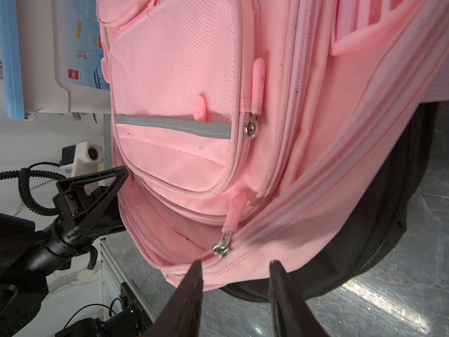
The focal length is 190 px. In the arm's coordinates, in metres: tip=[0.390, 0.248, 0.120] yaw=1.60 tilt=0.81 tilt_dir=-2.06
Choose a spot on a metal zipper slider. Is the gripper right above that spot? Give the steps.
Metal zipper slider: pixel (220, 248)
Spot straight below the gripper: (258, 254)
Gap right in the image: about -0.018 m
Gap up in the image: about 0.003 m
Image right, in the arm's axes = (cos(yaw), sin(yaw)) = (cos(1.60), sin(1.60)) = (-0.029, 1.000)
Image up, in the arm's axes = (-sin(yaw), cos(yaw)) = (-1.000, -0.029)
Move = gap right * image right + gap up * image up = -0.018 * (-0.029, 1.000) + 0.003 * (-1.000, -0.029) = (-0.002, -0.018) m
Target = tip + move = (0.390, 0.248) + (-0.002, -0.018) = (0.388, 0.230) m
Distance to move = sqrt((-0.002)^2 + (-0.018)^2) = 0.018 m
Lined up (within 0.02 m)? 0.018 < 0.02, so yes
